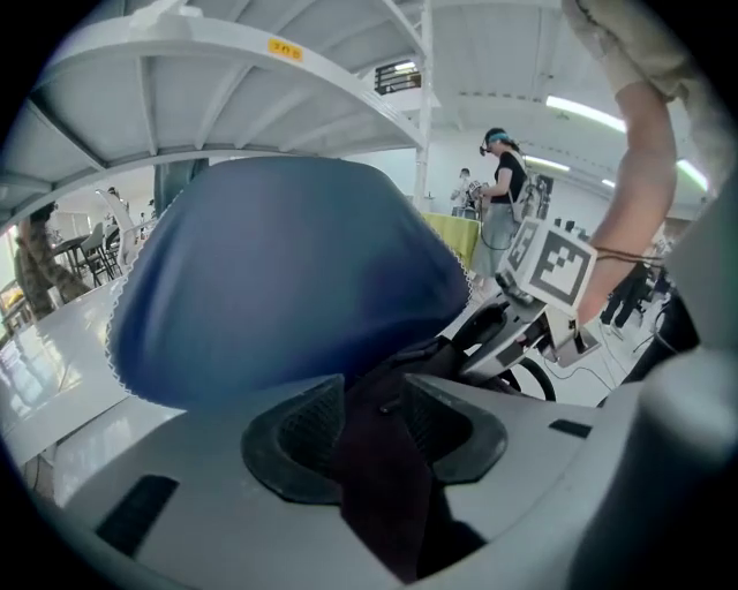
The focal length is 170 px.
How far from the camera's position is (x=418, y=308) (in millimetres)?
258

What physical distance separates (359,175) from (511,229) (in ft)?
5.038

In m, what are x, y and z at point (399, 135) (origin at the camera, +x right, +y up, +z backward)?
(0.090, 0.514, -0.449)

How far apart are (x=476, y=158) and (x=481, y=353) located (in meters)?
4.722

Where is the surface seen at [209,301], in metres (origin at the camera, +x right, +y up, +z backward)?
(-0.164, -0.009, -0.139)

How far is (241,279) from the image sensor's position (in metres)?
0.160

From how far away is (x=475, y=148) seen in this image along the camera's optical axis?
2886mm

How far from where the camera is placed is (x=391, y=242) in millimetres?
233

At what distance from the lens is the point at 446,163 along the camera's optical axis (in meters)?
3.326

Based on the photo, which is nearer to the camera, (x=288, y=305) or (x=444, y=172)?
(x=288, y=305)

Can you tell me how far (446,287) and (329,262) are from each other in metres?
0.180

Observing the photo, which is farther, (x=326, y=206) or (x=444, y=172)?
(x=444, y=172)

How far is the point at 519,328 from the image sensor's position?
142 mm

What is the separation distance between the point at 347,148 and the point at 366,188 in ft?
2.220

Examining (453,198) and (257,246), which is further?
(453,198)

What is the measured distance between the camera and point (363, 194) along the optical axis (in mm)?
214

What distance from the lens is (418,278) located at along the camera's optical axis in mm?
252

